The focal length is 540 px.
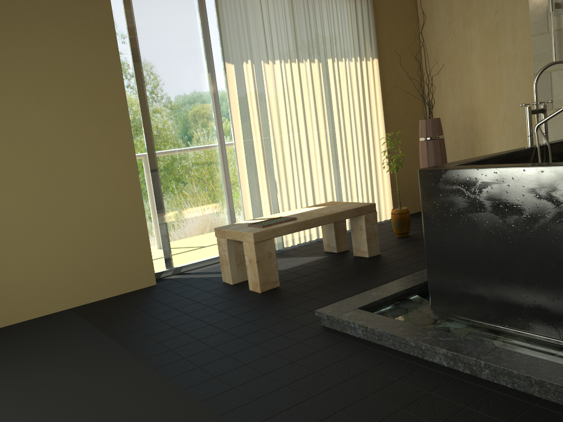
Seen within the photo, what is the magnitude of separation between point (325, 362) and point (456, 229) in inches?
33.1

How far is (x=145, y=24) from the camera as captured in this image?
4.11 m

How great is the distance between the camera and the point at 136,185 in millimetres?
3940

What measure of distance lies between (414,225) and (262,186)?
60.9 inches

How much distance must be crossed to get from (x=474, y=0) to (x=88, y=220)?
4.03m

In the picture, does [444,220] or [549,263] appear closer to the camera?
[549,263]

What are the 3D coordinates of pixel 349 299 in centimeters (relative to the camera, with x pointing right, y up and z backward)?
(37, -47, -288)

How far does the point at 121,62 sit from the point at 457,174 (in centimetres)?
274

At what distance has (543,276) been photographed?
2135 millimetres

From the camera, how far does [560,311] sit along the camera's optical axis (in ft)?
6.91

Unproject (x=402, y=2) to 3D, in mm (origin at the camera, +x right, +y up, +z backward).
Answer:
(1248, 2147, -5496)

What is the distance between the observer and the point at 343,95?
197 inches

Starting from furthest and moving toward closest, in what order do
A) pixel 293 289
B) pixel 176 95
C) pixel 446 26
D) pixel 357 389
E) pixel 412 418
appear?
pixel 446 26, pixel 176 95, pixel 293 289, pixel 357 389, pixel 412 418

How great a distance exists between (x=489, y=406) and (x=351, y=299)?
3.71 ft

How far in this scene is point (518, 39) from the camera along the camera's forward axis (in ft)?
15.8

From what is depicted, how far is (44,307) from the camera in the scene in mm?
3608

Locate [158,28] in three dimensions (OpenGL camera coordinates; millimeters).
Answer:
(-957, 1425, -4168)

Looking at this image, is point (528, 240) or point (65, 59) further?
point (65, 59)

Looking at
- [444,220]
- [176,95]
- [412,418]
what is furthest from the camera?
[176,95]

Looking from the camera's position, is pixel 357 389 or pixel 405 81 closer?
pixel 357 389

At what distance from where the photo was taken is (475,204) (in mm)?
2331

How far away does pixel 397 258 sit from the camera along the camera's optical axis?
12.8 feet

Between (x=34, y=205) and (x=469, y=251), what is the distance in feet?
8.97
